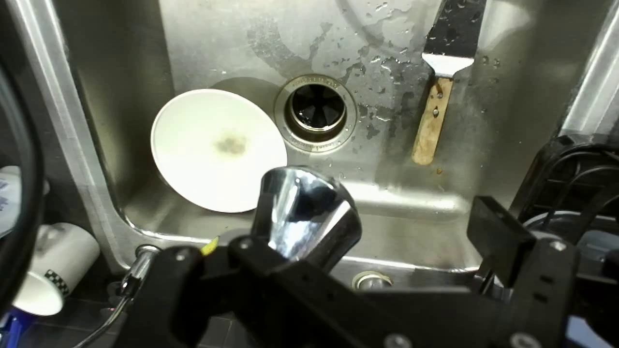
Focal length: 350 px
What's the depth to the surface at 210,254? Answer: 4.6 in
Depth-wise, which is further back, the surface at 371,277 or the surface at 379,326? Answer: The surface at 371,277
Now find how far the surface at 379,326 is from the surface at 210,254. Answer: 2.6 in
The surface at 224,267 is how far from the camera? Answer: 4.4 in
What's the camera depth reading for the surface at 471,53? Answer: 16.4 in
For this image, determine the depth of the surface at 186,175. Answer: 19.1 in
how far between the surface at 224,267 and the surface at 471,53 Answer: 16.2 in
